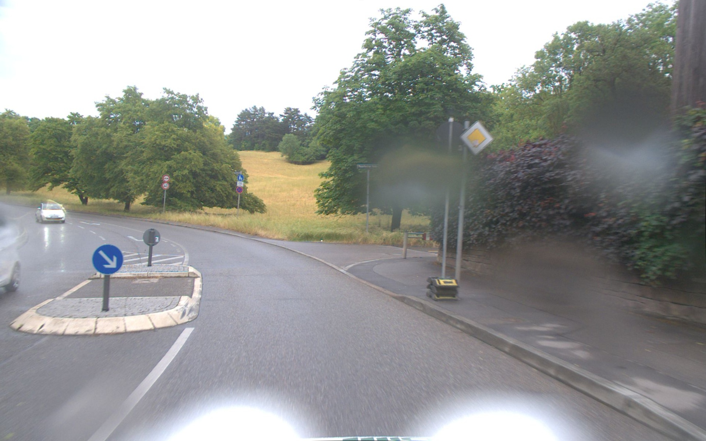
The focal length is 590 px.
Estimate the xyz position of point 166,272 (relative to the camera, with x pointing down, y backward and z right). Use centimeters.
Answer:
(123, -1372, -445)

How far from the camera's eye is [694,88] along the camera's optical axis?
15590 millimetres

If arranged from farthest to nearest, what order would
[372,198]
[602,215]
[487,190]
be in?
[372,198] → [487,190] → [602,215]

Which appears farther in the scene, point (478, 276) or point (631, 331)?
point (478, 276)

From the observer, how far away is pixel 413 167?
32128 mm

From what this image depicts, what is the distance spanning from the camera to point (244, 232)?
35518mm

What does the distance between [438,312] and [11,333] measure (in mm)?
5862

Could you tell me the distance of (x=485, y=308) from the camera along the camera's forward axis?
907 centimetres

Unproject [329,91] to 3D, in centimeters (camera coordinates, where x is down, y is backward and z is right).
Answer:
(-766, -3813, -187)

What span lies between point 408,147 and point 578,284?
22.6 metres

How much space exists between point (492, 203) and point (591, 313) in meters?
5.20

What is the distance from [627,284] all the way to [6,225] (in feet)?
36.9

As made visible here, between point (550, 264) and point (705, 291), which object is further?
point (550, 264)

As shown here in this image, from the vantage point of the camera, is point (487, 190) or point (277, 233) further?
point (277, 233)

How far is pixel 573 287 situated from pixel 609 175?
2.23 meters

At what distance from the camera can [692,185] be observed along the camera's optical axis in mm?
7630

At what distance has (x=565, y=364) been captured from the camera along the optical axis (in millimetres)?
5788

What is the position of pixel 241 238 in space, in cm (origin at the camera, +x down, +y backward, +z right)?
(106, -3092, -609)

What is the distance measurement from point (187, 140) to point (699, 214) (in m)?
56.1

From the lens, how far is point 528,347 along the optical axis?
21.2 feet

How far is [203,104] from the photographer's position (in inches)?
2382

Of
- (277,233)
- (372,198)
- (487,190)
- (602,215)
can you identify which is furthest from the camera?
(372,198)

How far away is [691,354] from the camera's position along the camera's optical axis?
610 cm
